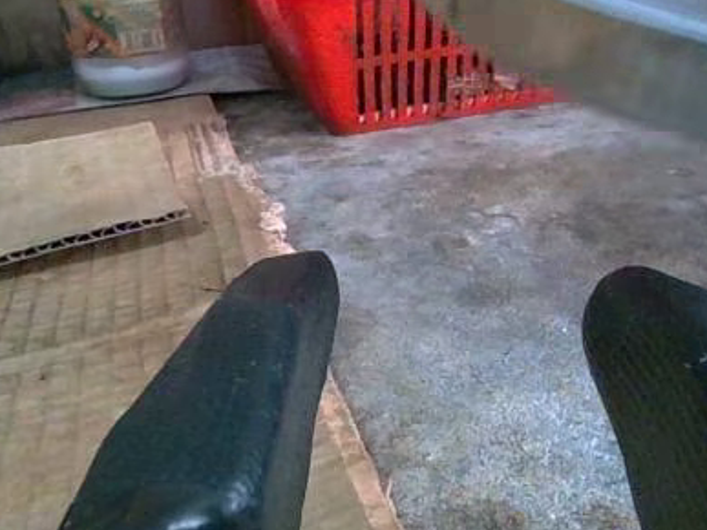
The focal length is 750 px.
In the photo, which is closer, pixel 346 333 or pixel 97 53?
pixel 346 333

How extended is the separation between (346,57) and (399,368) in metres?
0.216

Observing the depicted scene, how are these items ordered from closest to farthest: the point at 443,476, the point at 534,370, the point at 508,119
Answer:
the point at 443,476
the point at 534,370
the point at 508,119

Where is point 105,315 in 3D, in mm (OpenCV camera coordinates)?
(-77, 15, 241)

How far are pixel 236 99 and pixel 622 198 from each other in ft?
0.954

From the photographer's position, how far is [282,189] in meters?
0.347

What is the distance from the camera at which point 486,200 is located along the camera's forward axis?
313 millimetres

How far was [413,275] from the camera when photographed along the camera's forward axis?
10.26 inches

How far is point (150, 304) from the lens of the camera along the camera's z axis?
0.244 m

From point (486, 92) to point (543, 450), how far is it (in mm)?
287

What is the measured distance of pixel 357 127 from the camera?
0.408 metres

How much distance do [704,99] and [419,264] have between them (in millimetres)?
182

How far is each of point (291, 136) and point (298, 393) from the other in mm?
356

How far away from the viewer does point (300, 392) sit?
0.245 ft

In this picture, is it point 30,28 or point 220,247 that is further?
point 30,28

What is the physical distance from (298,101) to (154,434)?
1.436 ft

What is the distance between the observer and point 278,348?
7.3 cm

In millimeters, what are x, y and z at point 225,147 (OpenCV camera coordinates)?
(-65, -61, 386)

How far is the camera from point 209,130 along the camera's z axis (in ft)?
1.364

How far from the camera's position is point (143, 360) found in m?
0.216

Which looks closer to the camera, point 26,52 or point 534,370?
point 534,370

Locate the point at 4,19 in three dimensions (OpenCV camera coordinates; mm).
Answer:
(-248, -176, 541)

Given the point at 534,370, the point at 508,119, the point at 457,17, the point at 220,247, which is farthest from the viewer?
the point at 508,119
